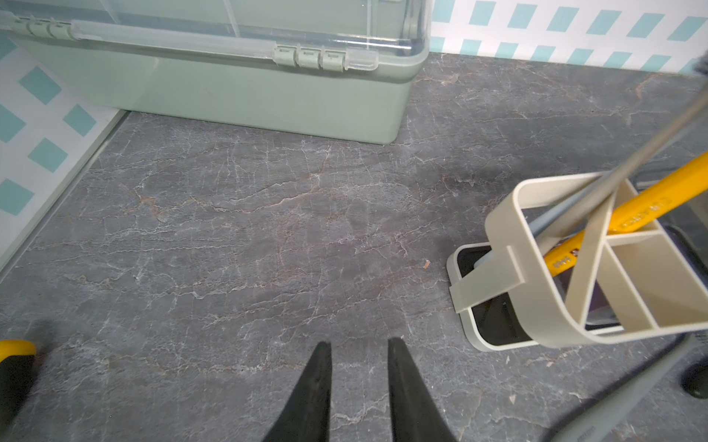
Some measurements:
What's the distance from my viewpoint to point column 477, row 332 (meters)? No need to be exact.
0.19 meters
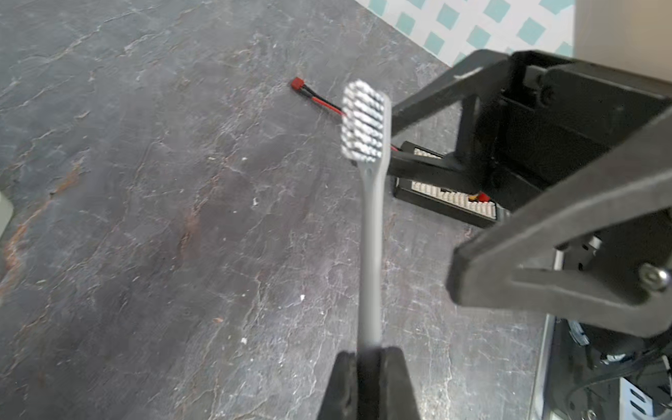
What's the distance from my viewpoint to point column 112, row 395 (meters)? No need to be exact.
0.25 meters
